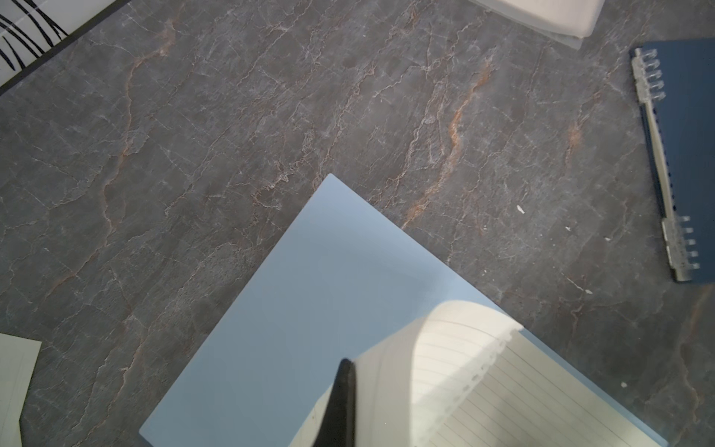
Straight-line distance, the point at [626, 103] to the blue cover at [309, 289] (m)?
0.340 m
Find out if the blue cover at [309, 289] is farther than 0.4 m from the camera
Nope
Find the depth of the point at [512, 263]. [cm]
22.5 cm
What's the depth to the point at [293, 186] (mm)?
228 mm
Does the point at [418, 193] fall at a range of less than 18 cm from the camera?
Nope
